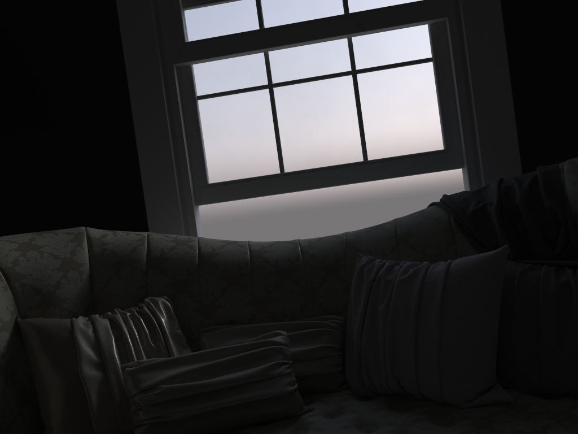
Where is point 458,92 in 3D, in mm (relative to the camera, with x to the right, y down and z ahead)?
(810, -644, 2397)

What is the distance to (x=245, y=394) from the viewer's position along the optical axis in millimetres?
1465

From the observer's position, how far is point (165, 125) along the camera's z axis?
99.1 inches

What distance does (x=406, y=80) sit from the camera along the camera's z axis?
250 centimetres

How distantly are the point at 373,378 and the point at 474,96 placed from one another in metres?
1.48

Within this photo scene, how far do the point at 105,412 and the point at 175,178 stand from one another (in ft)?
4.23

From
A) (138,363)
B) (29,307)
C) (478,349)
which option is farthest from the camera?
(29,307)

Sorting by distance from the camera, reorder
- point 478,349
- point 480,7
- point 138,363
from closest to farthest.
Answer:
point 478,349, point 138,363, point 480,7

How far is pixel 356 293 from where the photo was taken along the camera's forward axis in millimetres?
1746

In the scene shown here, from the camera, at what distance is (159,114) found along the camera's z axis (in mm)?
2519

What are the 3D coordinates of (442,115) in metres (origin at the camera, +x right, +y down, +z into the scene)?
(0.75, -0.55, 2.46)

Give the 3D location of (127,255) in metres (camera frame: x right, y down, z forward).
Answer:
(-0.64, 0.11, 1.98)

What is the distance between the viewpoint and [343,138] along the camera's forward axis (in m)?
2.54

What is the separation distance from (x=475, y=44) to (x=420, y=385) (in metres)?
1.66

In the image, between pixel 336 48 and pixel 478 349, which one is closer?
pixel 478 349

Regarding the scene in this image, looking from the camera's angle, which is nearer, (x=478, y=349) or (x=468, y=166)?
(x=478, y=349)

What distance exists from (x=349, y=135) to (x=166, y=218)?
1.02 metres

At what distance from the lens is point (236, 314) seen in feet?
6.30

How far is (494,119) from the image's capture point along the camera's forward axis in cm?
236

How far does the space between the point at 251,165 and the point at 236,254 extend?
71 centimetres

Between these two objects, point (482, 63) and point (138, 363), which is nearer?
point (138, 363)

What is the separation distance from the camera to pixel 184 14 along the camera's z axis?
2.54m

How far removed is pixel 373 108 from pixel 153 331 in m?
1.52
